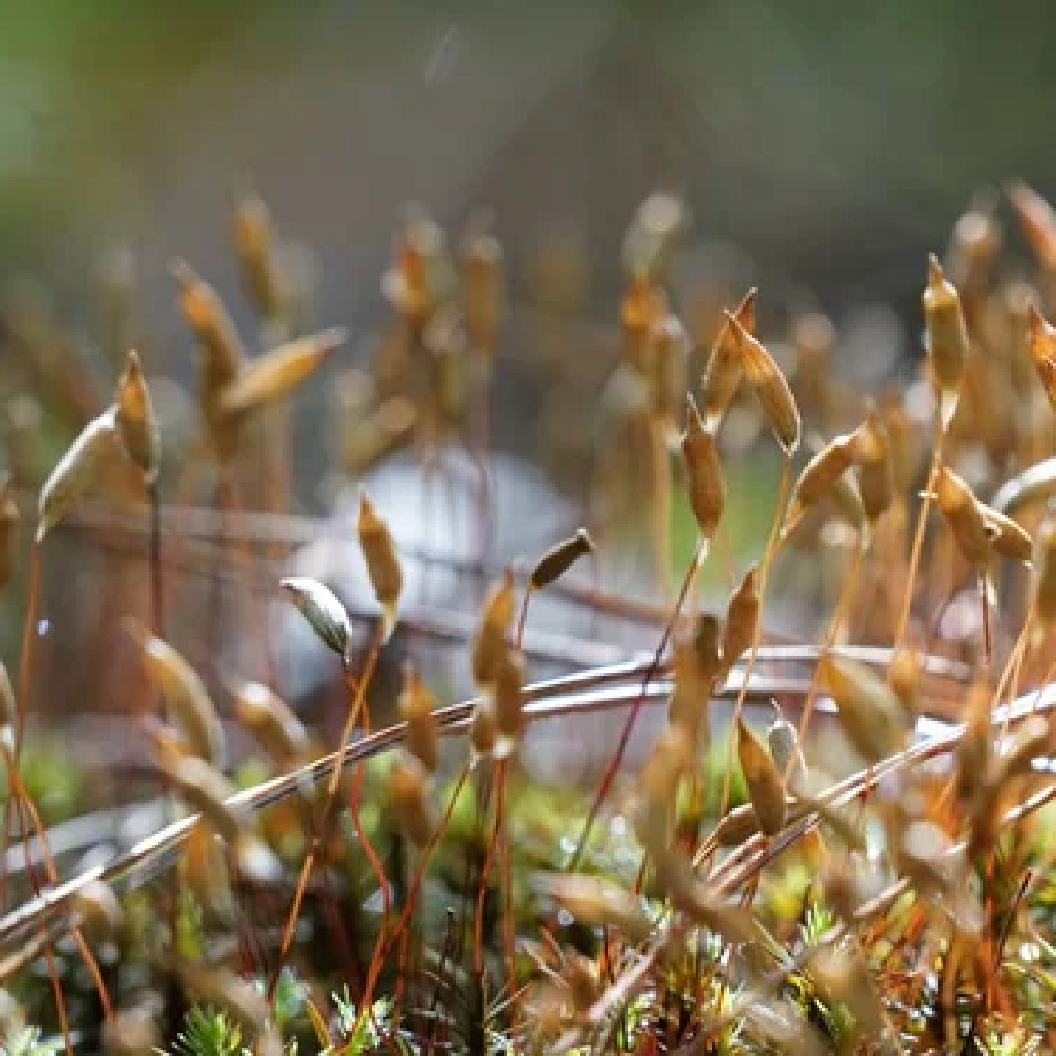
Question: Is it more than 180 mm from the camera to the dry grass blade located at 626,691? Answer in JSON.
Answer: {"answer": false}

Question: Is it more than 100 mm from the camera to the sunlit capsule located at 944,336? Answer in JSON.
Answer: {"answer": false}

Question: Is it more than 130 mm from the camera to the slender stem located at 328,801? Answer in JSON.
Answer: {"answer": false}

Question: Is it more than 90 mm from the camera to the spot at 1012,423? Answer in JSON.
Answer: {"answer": true}

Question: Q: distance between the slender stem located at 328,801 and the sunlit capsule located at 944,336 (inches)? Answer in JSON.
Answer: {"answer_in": 1.0}

